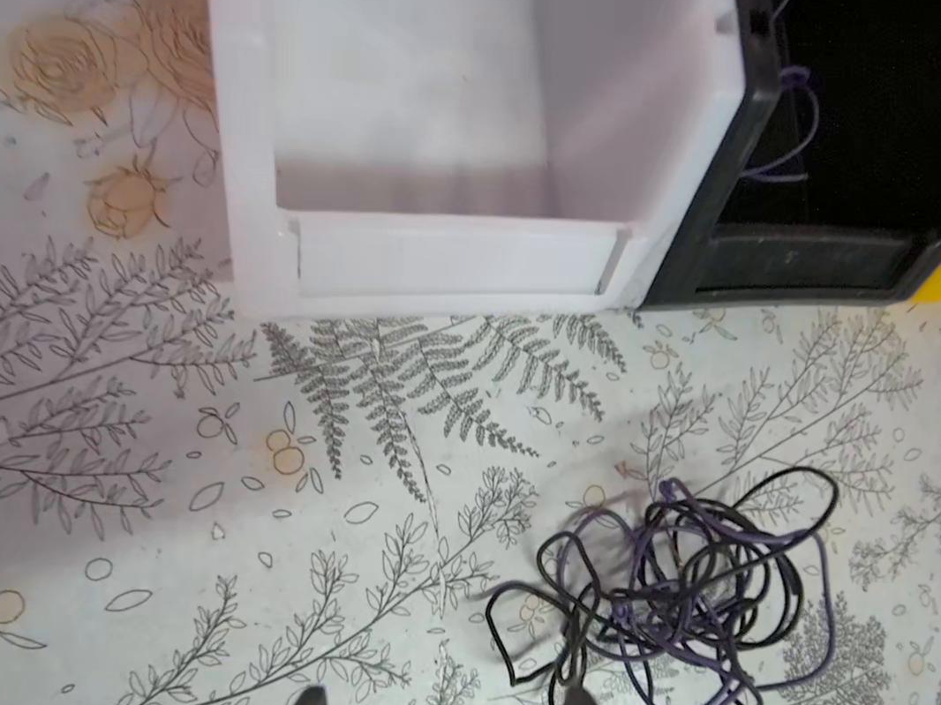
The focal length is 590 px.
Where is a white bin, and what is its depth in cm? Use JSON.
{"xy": [476, 10], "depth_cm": 20.8}
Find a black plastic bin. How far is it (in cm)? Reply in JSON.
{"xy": [906, 20], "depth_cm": 20.6}
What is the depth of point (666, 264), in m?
0.175
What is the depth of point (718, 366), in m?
0.228
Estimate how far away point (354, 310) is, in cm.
16.0
